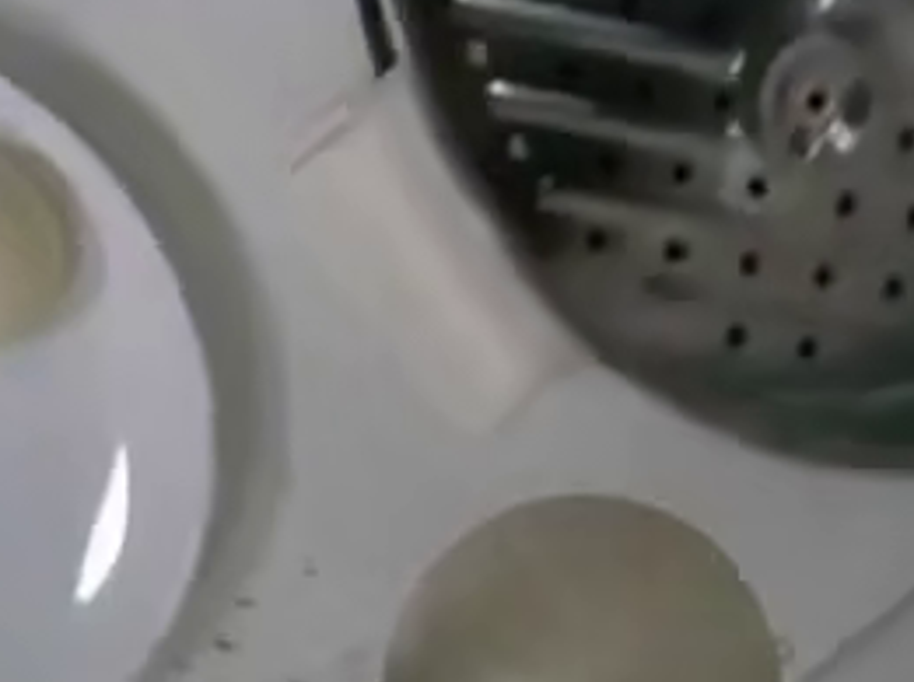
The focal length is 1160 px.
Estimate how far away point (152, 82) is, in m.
0.44
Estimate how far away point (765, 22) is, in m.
0.34
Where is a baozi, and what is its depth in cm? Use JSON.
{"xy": [583, 659], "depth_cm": 21.7}
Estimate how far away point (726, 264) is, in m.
0.36
